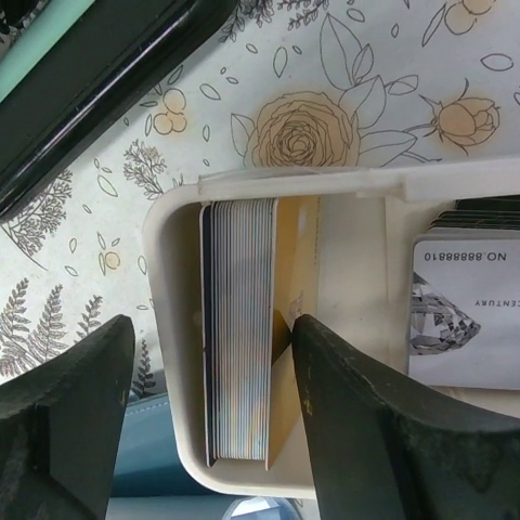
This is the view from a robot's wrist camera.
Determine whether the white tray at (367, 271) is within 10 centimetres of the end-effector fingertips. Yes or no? yes
